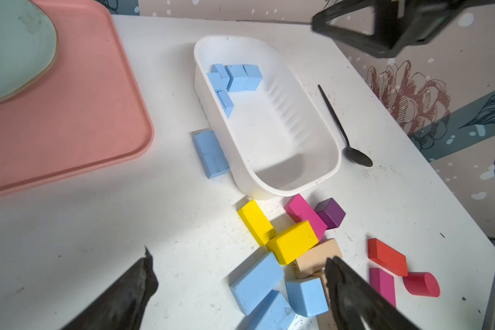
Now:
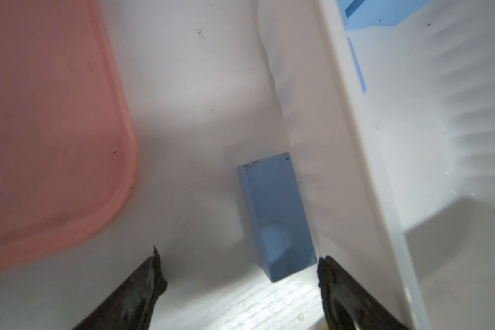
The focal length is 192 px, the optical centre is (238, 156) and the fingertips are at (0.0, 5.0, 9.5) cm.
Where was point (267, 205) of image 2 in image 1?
[205, 147]
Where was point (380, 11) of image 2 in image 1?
[243, 85]
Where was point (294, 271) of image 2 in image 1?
[219, 171]
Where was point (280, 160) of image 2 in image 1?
[209, 132]
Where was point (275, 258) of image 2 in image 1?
[210, 165]
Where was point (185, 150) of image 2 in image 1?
[170, 133]
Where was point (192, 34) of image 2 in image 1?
[170, 94]
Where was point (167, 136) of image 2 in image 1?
[162, 128]
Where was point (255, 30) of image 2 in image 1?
[195, 93]
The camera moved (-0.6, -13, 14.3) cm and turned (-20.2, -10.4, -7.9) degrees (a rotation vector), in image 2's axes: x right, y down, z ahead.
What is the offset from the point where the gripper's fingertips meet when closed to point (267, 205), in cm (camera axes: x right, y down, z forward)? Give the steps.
Same point in image 1: (205, 147)
Lens distortion: small
With the camera's turn undone = (205, 147) rotated by (20.2, 10.4, 7.9) degrees = (246, 73)
Disparity in y = 73 - 205 = -132 px
Pixels from centre = 73 - 156 = -83 px
Depth = (focal length * move down - pixels from centre * move ahead) / disparity = (192 * (-13) - (-83) * 14.3) / (-132) = (-2496 - (-1186.9)) / (-132) = -1309.1 / (-132) = 9.9 cm
Right of the camera = (x - centre x) * depth / focal length = (267 - 238) * 9.9 / 192 = 1.5 cm
Down from the camera = (y - centre y) * depth / focal length = (205 - 156) * 9.9 / 192 = 2.5 cm
From the fingertips = (right, down, depth) - fingertips = (1.5, 2.5, 9.9) - (0.0, 5.0, 9.5) = (1.5, -2.5, 0.4) cm
If I closed now, would that point be between the fingertips? no
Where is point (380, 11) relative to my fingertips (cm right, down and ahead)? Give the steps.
Same point in image 1: (243, 85)
Lens distortion: small
With the camera's turn undone = (243, 85) rotated by (20.2, 10.4, 7.9) degrees = (302, -7)
Disparity in x = 302 - 380 = -78 px
Pixels from centre = 302 - 238 = 64 px
Depth = (focal length * move right - pixels from centre * move ahead) / disparity = (192 * (-0.6) - 64 * 14.3) / (-78) = (-115.2 - 915.2) / (-78) = -1030.4 / (-78) = 13.2 cm
Right of the camera: about 9.9 cm
Down from the camera: about -9.4 cm
From the fingertips = (right, down, depth) - fingertips = (9.9, -9.4, 13.2) - (0.0, 5.0, 9.5) = (9.9, -14.4, 3.7) cm
If I closed now, would that point be between the fingertips? no
